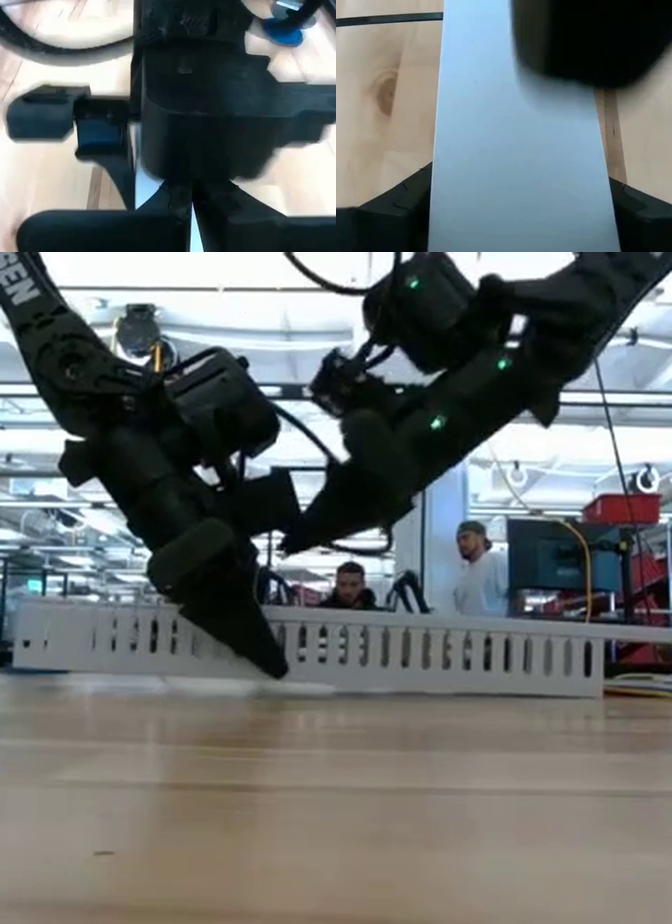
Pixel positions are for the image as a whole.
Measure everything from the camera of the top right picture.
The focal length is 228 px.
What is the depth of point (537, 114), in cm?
7.0
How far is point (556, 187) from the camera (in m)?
0.064
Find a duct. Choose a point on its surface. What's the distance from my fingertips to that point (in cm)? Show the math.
Where the fingertips would meet: pixel (507, 168), depth ≈ 11.0 cm
Duct: pixel (520, 140), depth ≈ 6.7 cm
Ahead = object depth − fingertip depth = 6.7 − 11.0 = -4.3 cm
Right of the fingertips ≈ 0.0 cm
Down from the fingertips ≈ -1.6 cm
Total distance = √(ahead² + right² + down²) = √((-4.3)² + 0.0² + (-1.6)²) = 4.6 cm
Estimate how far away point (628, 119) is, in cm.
13.9
